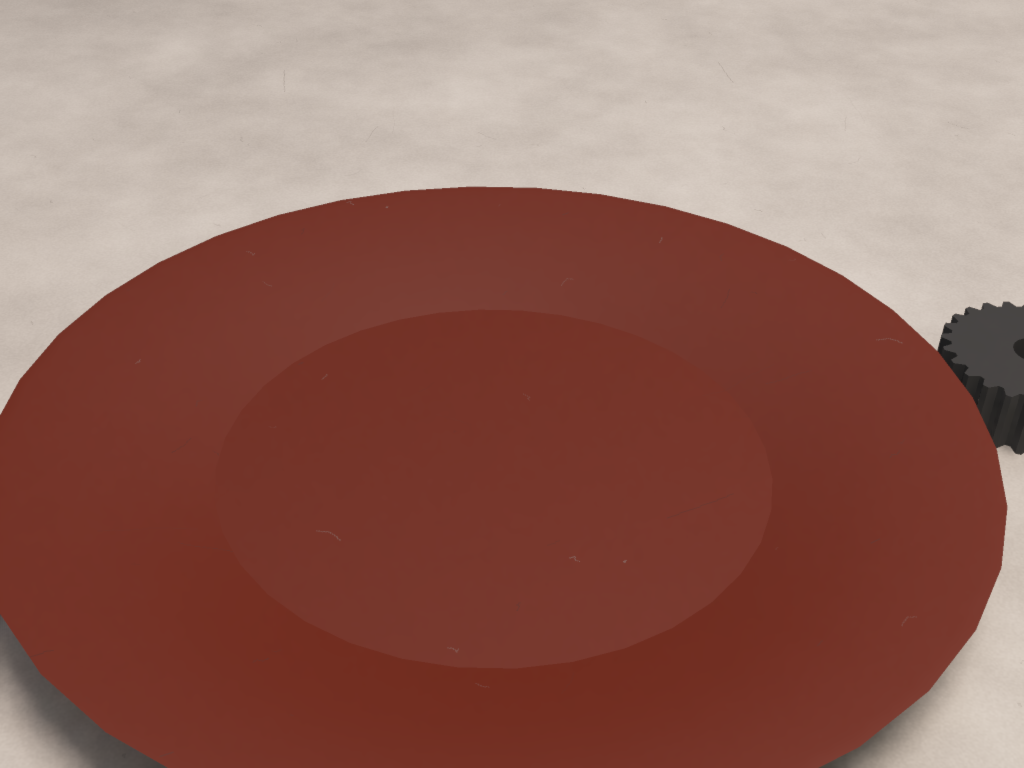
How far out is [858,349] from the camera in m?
0.346

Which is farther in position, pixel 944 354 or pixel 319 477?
pixel 944 354

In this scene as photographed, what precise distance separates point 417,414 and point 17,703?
12.1cm

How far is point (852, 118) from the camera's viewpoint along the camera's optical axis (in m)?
0.502

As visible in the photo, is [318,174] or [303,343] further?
[318,174]

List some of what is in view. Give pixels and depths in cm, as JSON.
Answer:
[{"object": "plate", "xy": [494, 495], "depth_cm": 31.2}]

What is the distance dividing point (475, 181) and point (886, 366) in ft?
0.569

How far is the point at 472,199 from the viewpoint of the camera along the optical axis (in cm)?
40.7

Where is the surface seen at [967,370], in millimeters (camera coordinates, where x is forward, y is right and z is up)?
(335, 118, 4)

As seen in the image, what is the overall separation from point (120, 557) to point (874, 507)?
0.560ft

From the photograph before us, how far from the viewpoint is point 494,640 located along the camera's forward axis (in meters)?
0.274

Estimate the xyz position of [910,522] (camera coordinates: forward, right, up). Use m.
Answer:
(0.292, 0.090, -0.031)

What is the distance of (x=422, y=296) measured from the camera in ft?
1.248

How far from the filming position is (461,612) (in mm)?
280

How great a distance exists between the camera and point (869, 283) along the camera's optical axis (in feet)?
1.319

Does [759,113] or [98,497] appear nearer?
[98,497]

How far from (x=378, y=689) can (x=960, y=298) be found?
0.232 meters

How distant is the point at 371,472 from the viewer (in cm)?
31.8
